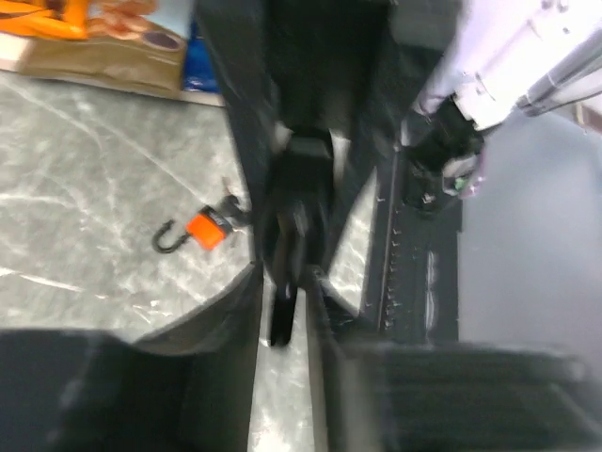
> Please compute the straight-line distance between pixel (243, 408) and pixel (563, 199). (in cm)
A string stretched from pixel (243, 408) to pixel (563, 199) would measure 85.0 centimeters.
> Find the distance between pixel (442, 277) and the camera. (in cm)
The camera is separated from pixel (442, 277) by 55.8 centimeters.
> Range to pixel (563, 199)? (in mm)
Pixel (563, 199) sits 730 millimeters from the camera.
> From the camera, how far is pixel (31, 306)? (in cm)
Measured from the camera, pixel (31, 306) is 38.3 centimeters away.
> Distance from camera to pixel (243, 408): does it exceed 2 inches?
yes
